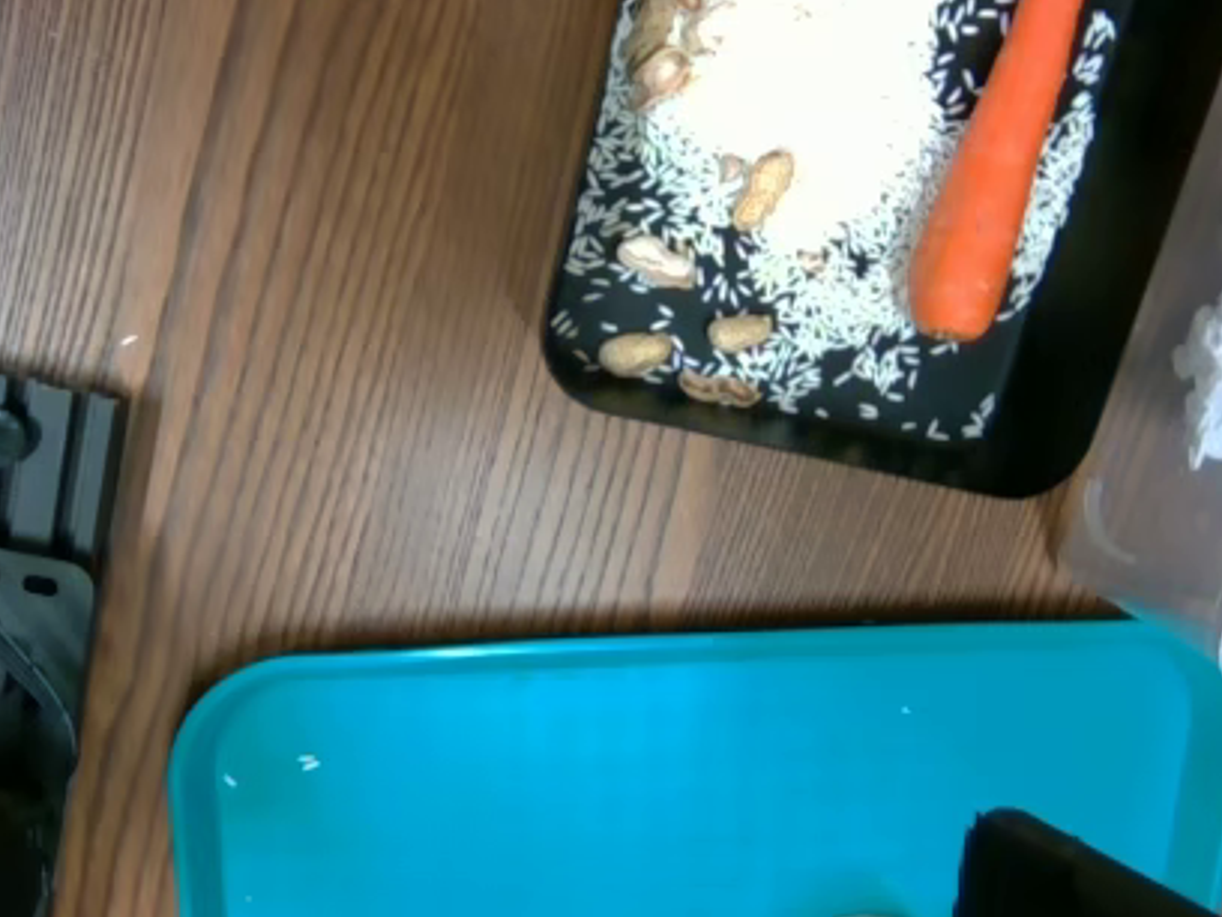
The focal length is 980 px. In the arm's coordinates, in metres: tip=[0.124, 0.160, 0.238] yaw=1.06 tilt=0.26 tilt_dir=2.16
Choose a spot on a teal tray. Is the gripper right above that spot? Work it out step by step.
Teal tray: pixel (519, 840)
Going straight down, the gripper lands at: (413, 439)
Gap right in the picture ≈ 0.038 m
Gap up in the picture ≈ -0.156 m
Picture right, in the arm's axes = (cos(yaw), sin(yaw)) = (cos(1.06), sin(1.06)) = (0.489, 0.872)
Picture up, in the arm's axes = (-sin(yaw), cos(yaw)) = (-0.872, 0.489)
Move = gap right × picture right + gap up × picture up = 0.038 × (0.489, 0.872) + (-0.156) × (-0.872, 0.489) = (0.155, -0.043) m
Goal = tip + move = (0.124, 0.160) + (0.155, -0.043) = (0.279, 0.117) m
Length of the move = √(0.155² + (-0.043)²) = 0.161 m
Lined up (within 0.02 m)? 0.161 ≥ 0.02, so no
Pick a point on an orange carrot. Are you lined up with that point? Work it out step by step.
Orange carrot: pixel (965, 250)
Going straight down, the gripper lands at: (413, 439)
Gap right in the picture ≈ 0.176 m
Gap up in the picture ≈ 0.064 m
Picture right, in the arm's axes = (cos(yaw), sin(yaw)) = (cos(1.06), sin(1.06)) = (0.489, 0.872)
Picture up, in the arm's axes = (-sin(yaw), cos(yaw)) = (-0.872, 0.489)
Move = gap right × picture right + gap up × picture up = 0.176 × (0.489, 0.872) + 0.064 × (-0.872, 0.489) = (0.030, 0.185) m
Goal = tip + move = (0.124, 0.160) + (0.030, 0.185) = (0.154, 0.345) m
Length of the move = √(0.030² + 0.185²) = 0.187 m
Lined up (within 0.02 m)? 0.187 ≥ 0.02, so no
